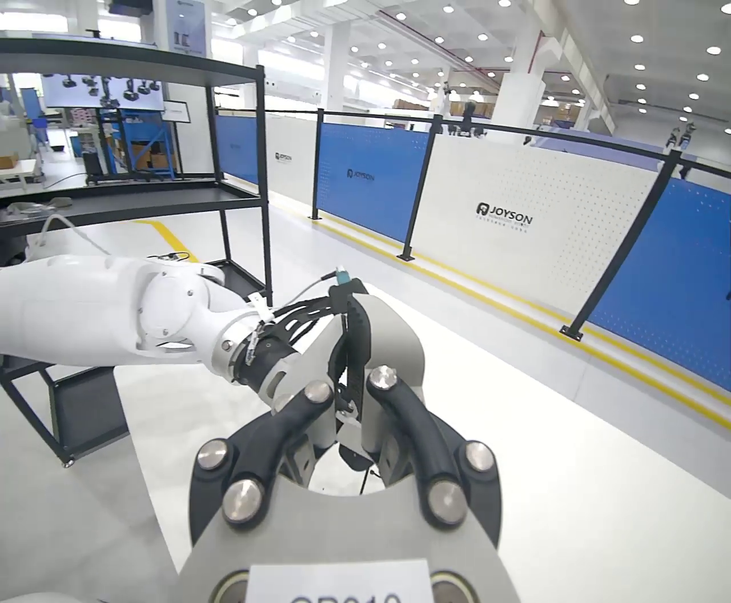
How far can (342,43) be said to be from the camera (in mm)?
3956

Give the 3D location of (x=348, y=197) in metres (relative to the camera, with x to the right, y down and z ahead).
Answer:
(-0.086, -0.935, 2.508)

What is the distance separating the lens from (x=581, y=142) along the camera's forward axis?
1.402 m

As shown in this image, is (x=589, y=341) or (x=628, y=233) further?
(x=589, y=341)

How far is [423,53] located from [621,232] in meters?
5.015

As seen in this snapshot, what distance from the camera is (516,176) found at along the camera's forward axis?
1613 mm

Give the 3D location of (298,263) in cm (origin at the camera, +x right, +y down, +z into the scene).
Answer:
(-44.4, -27.5, 208.1)

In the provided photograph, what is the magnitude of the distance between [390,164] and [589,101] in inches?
192.77

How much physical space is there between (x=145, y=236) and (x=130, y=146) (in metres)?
1.171

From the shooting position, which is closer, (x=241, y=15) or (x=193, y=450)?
(x=193, y=450)

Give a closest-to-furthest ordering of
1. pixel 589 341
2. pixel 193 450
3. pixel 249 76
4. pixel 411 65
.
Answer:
pixel 193 450 → pixel 249 76 → pixel 589 341 → pixel 411 65

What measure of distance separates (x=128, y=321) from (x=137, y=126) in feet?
11.254

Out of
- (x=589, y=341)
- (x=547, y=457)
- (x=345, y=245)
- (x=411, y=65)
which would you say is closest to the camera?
(x=547, y=457)

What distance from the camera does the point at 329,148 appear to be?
8.112 ft

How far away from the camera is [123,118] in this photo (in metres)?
2.432

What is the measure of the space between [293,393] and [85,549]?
42.10 inches

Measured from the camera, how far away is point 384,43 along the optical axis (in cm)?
438.7

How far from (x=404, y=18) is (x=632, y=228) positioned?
14.791 ft

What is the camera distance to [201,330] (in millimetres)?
263

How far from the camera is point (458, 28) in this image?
374.4cm

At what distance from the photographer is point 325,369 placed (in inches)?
3.82

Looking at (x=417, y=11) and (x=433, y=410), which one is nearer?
(x=433, y=410)

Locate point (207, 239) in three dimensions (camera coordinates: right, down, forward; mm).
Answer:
(-1221, -498, 2230)
